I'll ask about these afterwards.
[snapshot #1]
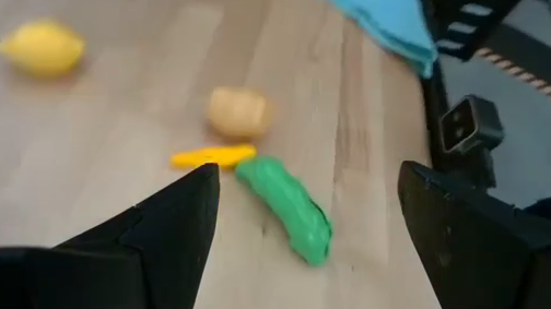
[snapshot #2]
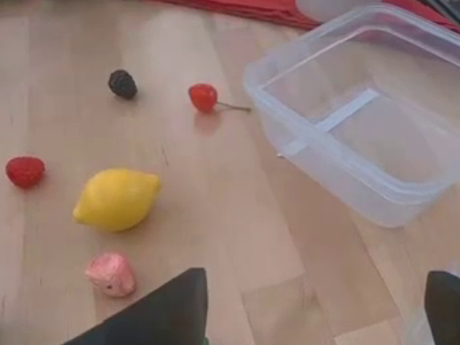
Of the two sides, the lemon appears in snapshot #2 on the left.
